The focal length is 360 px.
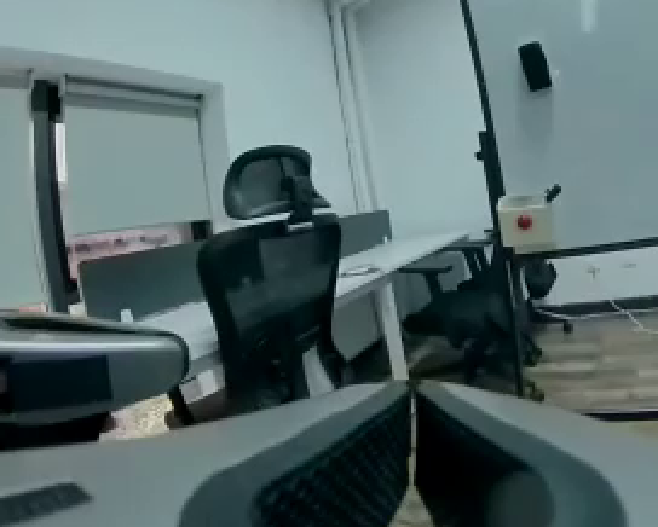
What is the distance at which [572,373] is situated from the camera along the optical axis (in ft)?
5.344

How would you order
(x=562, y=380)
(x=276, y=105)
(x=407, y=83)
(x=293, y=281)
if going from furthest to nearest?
1. (x=407, y=83)
2. (x=276, y=105)
3. (x=562, y=380)
4. (x=293, y=281)

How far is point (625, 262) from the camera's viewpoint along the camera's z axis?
198.8cm

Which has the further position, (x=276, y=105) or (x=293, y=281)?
(x=276, y=105)

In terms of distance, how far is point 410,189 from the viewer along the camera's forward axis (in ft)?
9.039

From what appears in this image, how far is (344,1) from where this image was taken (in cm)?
250.4

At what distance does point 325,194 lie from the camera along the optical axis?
2508mm

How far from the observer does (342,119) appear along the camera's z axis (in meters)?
2.697

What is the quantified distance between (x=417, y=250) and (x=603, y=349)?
123.9 centimetres

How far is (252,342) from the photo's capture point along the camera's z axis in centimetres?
98.4

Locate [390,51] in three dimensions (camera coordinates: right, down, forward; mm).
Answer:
(445, -1697, 2598)

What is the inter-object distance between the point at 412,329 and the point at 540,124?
4.193ft

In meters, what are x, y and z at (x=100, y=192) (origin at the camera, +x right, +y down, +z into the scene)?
(-1.020, -0.282, 1.535)

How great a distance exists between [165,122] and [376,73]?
1.752m

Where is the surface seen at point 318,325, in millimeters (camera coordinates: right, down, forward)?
(-35, 188, 1134)

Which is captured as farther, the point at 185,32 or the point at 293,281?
the point at 185,32

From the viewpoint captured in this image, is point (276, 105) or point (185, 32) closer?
point (185, 32)

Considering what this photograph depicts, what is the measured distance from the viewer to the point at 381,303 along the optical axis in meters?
1.695

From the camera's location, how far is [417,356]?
2315mm

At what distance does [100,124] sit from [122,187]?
0.977ft

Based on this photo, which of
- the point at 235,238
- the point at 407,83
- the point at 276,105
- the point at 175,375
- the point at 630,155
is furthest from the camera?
the point at 407,83

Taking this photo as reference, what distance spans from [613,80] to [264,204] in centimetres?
87.9

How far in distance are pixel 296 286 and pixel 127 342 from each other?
2.970 ft
